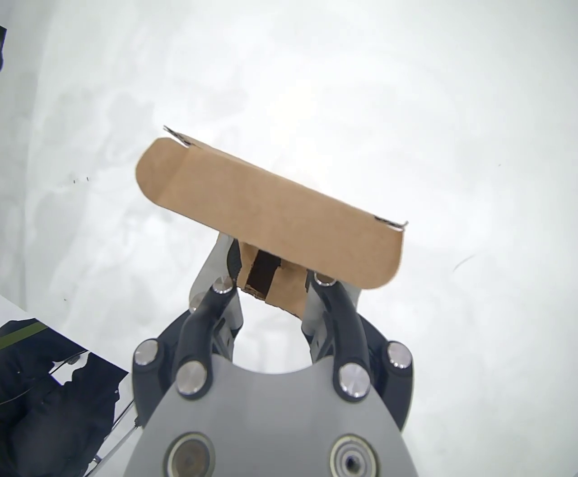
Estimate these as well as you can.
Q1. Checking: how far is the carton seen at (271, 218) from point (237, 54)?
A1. 22.8 cm

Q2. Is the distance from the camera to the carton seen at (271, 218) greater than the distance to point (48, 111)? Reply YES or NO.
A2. NO

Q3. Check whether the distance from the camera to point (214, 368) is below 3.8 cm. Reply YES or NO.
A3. NO

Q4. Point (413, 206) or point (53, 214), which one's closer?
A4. point (413, 206)

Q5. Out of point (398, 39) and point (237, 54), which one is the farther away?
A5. point (237, 54)

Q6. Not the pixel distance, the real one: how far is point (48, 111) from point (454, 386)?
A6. 59.0 cm

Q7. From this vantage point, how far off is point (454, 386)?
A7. 22.4 cm

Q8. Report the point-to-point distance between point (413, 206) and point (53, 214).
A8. 43.7 cm

